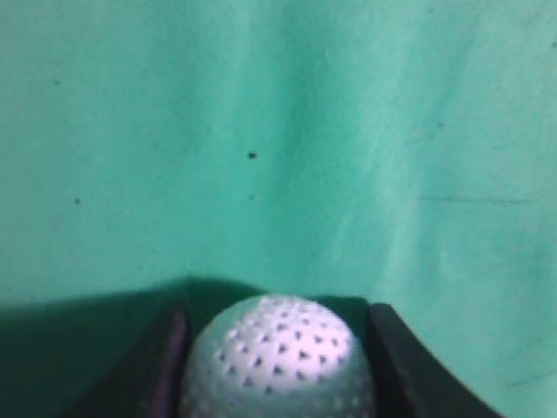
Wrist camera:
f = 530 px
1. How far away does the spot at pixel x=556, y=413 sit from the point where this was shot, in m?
0.143 metres
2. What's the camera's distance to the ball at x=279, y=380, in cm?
9.6 centimetres
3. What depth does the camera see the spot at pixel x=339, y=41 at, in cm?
12.2 centimetres
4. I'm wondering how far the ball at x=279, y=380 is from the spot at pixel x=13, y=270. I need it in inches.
3.1 inches
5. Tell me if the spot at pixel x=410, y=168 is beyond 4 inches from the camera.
yes
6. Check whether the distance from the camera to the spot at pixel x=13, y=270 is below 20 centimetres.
yes
